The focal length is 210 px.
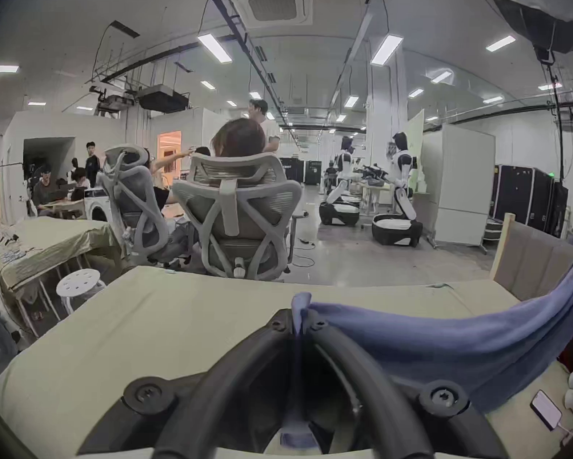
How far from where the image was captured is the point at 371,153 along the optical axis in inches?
197.28

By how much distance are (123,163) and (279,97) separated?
7940mm

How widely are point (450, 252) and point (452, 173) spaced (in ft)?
3.611

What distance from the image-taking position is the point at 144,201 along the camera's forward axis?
1.054 m

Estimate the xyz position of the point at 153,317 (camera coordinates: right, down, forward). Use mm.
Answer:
(-467, 310, 587)

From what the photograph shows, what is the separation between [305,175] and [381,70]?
14.321 feet

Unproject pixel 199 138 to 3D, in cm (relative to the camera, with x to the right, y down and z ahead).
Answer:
(-278.0, -282.5, 575.7)

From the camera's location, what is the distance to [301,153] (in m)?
7.292

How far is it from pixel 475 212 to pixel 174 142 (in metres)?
7.841

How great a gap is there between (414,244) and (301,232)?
5.401 feet

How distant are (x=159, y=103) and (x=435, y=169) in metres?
7.134

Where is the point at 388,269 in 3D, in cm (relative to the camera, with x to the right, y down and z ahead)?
(104.8, 41.5, 193.5)

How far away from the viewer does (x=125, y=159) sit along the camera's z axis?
91.8 centimetres

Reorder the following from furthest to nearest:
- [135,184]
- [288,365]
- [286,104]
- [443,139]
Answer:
[286,104] > [443,139] > [135,184] > [288,365]

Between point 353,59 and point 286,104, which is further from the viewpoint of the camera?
point 286,104

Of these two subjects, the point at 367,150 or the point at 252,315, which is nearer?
the point at 252,315

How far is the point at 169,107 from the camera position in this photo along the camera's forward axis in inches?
203.05

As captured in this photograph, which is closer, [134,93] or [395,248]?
[395,248]

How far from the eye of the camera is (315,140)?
7102 mm

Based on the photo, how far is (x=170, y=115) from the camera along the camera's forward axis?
546.9cm

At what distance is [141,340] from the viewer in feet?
1.566

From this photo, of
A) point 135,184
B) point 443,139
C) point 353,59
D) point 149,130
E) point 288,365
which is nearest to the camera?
point 288,365

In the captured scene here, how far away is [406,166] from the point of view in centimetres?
224.1
